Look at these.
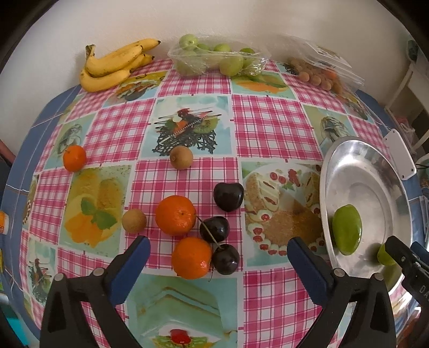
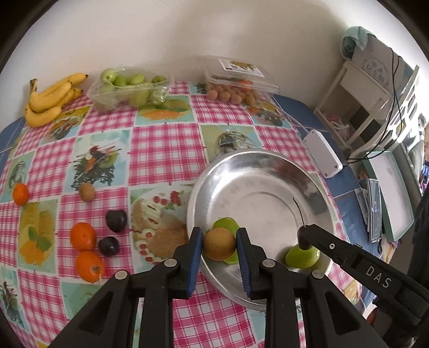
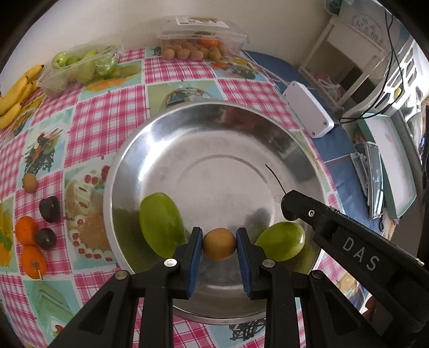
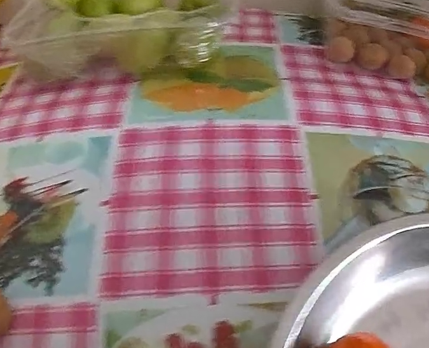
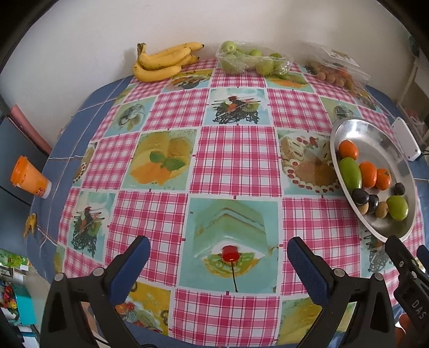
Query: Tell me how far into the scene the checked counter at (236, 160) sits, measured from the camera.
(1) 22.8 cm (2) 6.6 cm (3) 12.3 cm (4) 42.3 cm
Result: 1
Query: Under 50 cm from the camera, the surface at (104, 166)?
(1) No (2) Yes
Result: 2
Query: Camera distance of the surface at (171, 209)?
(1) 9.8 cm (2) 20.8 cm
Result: 2
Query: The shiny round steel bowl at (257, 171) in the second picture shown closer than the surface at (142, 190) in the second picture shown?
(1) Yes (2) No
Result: 2
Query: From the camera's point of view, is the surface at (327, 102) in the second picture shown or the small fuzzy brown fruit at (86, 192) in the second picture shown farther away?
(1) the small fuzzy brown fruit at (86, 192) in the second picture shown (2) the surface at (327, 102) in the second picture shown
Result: 2
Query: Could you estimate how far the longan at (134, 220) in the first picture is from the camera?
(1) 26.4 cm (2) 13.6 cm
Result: 2
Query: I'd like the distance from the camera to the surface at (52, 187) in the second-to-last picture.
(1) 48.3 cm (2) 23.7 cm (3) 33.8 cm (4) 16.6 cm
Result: 2
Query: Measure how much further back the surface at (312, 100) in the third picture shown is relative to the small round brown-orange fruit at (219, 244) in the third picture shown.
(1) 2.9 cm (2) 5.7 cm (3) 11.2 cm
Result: 3
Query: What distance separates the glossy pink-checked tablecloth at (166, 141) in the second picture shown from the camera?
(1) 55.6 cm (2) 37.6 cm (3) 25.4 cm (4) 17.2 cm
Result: 3
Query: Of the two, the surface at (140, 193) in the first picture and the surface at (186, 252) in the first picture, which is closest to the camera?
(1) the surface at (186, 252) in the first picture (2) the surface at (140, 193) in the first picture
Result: 1
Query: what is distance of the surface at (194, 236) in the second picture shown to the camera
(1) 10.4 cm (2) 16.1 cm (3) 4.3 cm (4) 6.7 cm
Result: 1
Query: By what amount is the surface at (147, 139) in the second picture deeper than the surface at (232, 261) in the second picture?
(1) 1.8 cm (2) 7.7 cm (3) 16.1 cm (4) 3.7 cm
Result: 2
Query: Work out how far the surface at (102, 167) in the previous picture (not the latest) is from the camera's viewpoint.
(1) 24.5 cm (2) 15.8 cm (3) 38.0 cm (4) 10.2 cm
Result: 1
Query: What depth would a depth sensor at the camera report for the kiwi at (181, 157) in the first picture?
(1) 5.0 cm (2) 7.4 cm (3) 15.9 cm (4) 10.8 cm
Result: 3
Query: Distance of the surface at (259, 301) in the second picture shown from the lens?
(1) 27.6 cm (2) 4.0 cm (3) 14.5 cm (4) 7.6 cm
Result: 3
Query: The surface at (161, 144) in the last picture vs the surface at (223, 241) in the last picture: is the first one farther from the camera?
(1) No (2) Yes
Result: 2
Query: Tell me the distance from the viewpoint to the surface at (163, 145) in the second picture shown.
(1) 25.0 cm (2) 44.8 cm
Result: 1
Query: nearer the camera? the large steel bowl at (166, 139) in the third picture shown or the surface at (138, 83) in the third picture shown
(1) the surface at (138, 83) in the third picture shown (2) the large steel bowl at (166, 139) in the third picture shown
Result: 2
